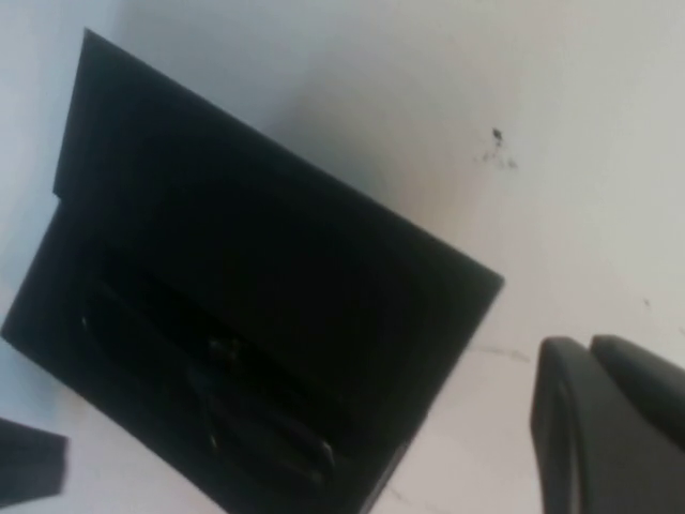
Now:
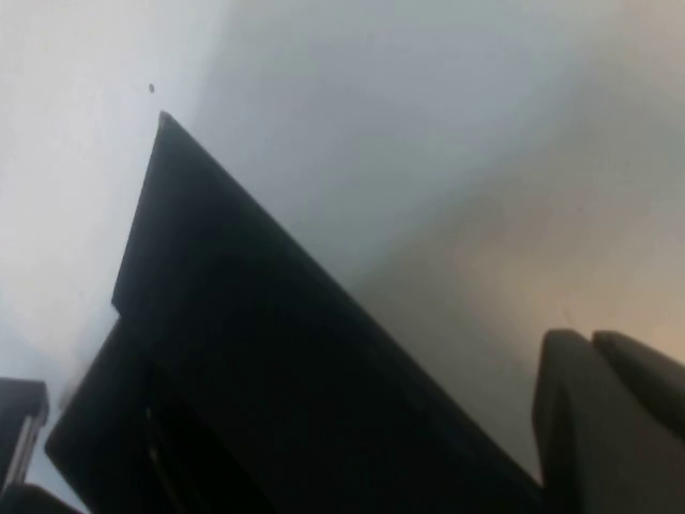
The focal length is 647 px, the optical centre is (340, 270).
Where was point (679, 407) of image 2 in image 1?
on the gripper
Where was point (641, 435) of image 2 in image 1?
on the gripper
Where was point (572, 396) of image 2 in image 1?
on the gripper
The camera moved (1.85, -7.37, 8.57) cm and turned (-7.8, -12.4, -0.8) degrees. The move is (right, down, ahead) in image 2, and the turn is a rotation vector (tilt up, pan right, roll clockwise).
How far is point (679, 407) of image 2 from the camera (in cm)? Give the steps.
Match in image 1: it moves with the camera, so can't triangulate
Estimated depth ≈ 9.1 cm
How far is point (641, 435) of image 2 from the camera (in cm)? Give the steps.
Match in image 1: it moves with the camera, so can't triangulate
Estimated depth ≈ 8.2 cm
